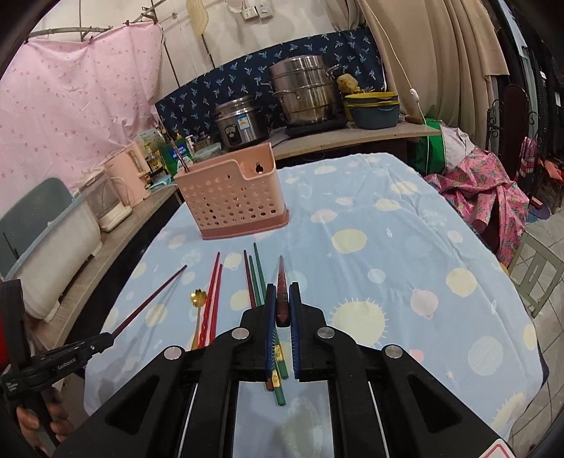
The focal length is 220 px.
Q: Which object lies further away from the lens, the spot at pixel 266,207 or the spot at pixel 447,296?
A: the spot at pixel 266,207
Q: Which object lies further away from the lens, the spot at pixel 161,84 or the spot at pixel 132,99?
A: the spot at pixel 161,84
Q: Which object lies further away from the lens, the spot at pixel 248,335 or the spot at pixel 134,373?
A: the spot at pixel 134,373
